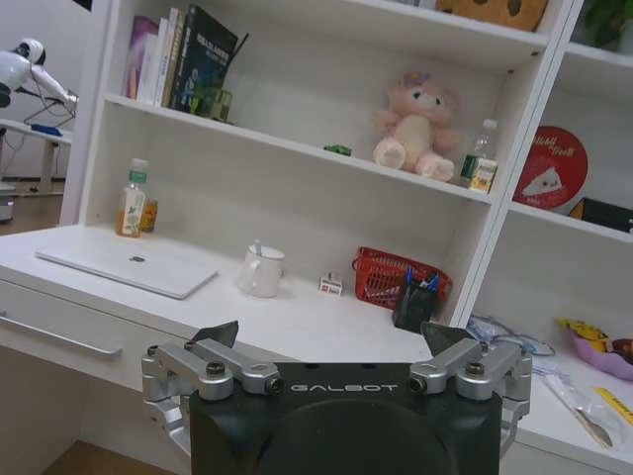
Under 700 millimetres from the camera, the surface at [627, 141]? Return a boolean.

False

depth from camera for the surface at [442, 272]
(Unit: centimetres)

Estimated at 109.1 centimetres.

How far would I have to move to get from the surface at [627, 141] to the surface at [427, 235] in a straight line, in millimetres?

About 578 millimetres apart.

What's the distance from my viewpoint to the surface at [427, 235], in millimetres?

Maybe 1136 millimetres.

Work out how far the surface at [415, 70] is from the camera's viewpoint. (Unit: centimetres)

Its depth is about 106.4 centimetres.

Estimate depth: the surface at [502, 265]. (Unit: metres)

It's 1.126 metres away.

